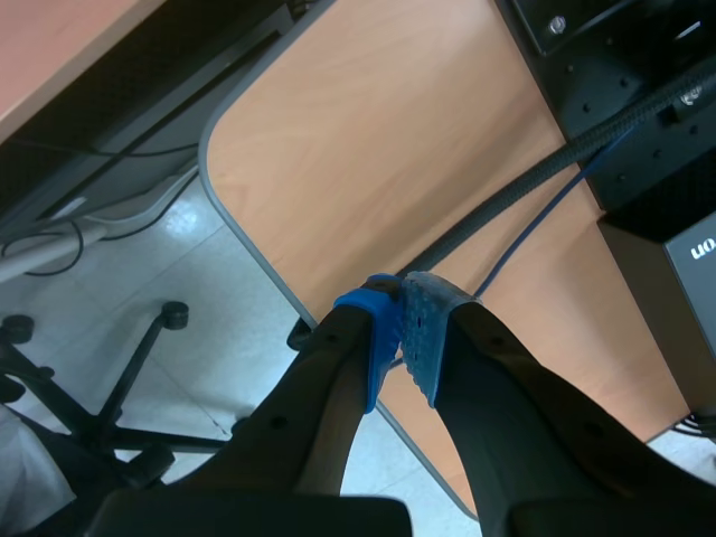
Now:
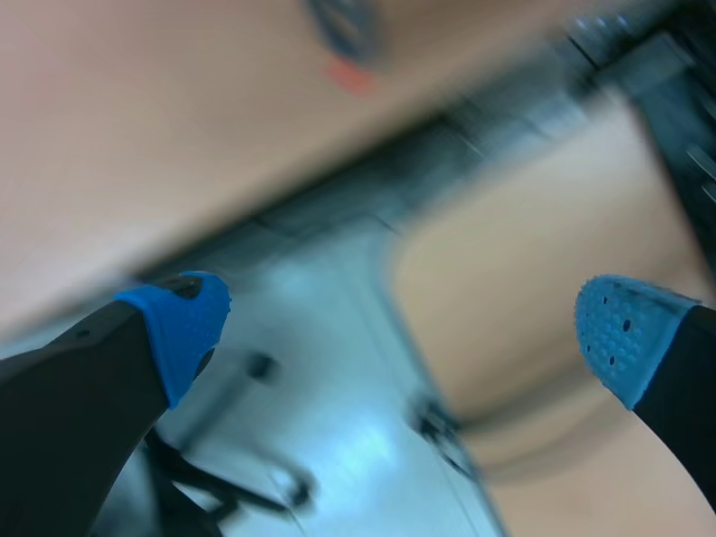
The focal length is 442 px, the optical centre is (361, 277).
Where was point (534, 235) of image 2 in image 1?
[355, 88]
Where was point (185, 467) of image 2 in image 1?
[109, 432]
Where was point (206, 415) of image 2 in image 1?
[123, 376]
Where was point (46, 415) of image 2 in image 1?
on the gripper
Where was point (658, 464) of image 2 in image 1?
[529, 316]
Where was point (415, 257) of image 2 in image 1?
[224, 142]
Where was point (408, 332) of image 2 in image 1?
[241, 233]
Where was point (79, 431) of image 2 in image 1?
on the gripper
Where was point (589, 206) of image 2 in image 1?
[411, 41]
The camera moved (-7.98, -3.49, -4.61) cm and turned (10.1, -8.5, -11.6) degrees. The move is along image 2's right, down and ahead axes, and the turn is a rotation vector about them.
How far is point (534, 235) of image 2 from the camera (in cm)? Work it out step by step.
In image 1: (355, 88)
Lens distortion: small
With the camera's turn undone = (355, 88) rotated by (-10.1, 8.5, 11.6) degrees = (448, 181)
Disparity in x = 448 − 534 = -86 px
Pixels from centre = 448 − 361 = 87 px
Depth = (focal length × move right − pixels from centre × move ahead) ÷ disparity = (442 × (-7.98) − 87 × (-4.61)) ÷ (-86) = (-3527.16 − (-401.07)) ÷ (-86) = -3126.09 ÷ (-86) = 36.3 cm
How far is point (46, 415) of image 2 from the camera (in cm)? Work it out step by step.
In image 1: it moves with the camera, so can't triangulate
Estimated depth ≈ 6.4 cm
